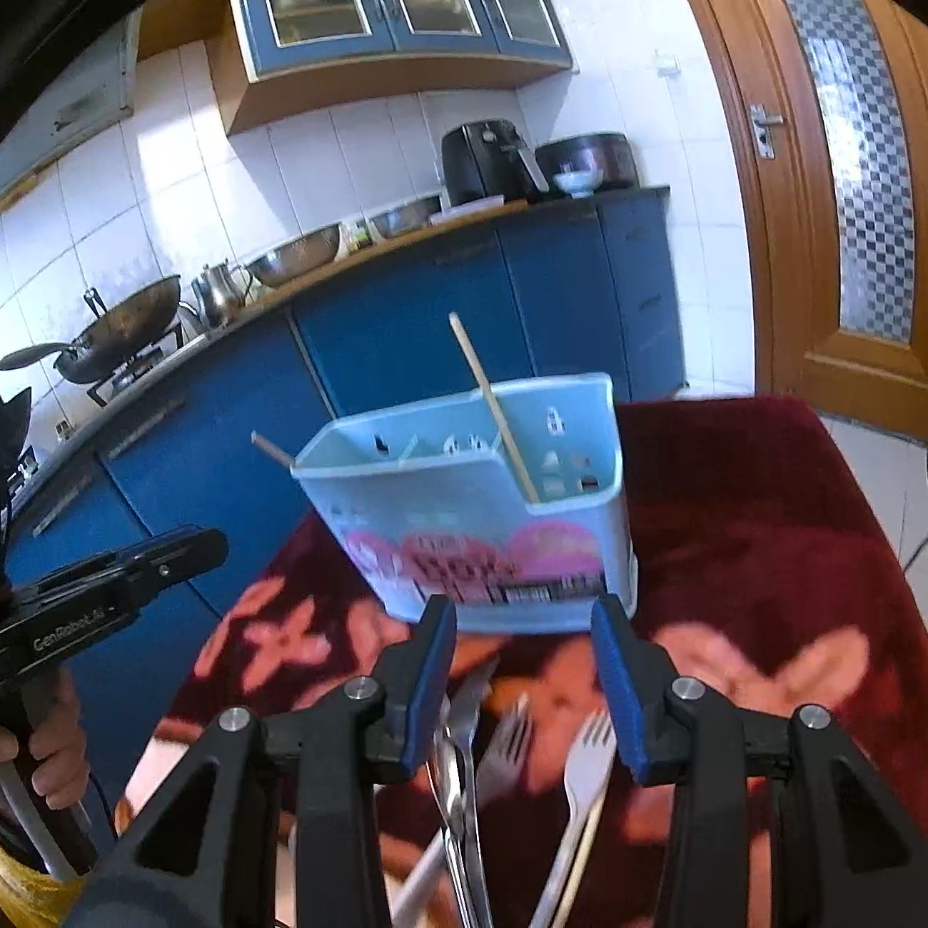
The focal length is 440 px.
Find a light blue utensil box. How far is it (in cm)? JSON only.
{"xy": [418, 491], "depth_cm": 21.8}
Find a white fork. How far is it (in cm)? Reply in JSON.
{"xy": [592, 749], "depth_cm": 19.3}
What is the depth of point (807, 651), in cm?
20.9
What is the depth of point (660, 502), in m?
0.35
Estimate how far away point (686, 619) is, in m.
0.26
